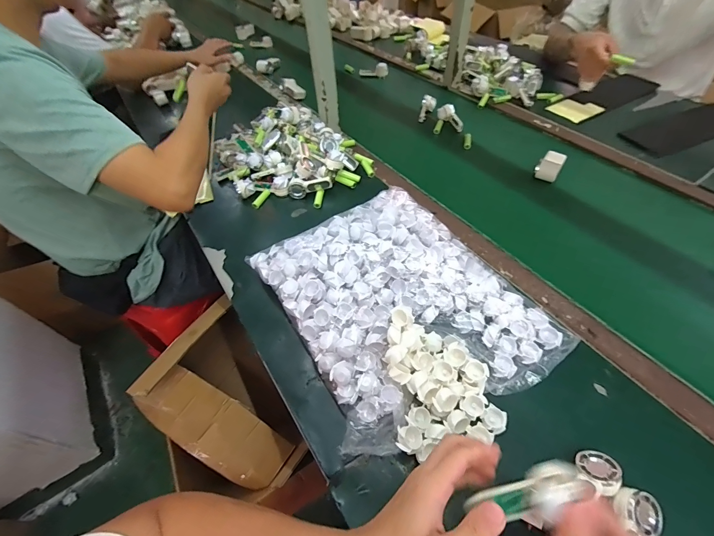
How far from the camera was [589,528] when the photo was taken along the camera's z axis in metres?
0.238

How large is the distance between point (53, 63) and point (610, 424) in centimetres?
99.1

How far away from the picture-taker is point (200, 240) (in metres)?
0.655

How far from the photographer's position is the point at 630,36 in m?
0.952

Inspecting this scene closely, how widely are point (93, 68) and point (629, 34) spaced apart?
1.513 m

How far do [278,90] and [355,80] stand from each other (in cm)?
25.2

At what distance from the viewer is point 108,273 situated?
756 mm

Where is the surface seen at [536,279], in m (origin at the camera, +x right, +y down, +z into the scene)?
(0.305, 0.020, 0.551)

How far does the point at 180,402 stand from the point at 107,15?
5.888 feet

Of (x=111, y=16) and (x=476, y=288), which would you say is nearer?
(x=476, y=288)

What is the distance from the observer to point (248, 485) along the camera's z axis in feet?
2.272

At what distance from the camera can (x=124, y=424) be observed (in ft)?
3.825

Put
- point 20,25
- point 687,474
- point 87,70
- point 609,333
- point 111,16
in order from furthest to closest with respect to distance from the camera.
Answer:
1. point 111,16
2. point 87,70
3. point 20,25
4. point 609,333
5. point 687,474

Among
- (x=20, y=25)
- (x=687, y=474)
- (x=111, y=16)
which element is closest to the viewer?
(x=687, y=474)

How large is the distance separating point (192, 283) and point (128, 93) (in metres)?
0.688

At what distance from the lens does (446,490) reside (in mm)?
268

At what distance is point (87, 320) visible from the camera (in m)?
1.249

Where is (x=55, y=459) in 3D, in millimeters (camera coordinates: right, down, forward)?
(-850, 540, 917)

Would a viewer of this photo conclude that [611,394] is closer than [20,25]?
Yes

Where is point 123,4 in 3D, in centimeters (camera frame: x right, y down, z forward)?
(-132.7, -149.9, 184.7)

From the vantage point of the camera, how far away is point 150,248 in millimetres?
770

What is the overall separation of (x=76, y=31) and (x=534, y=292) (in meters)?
1.447

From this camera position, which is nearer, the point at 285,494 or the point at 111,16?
the point at 285,494
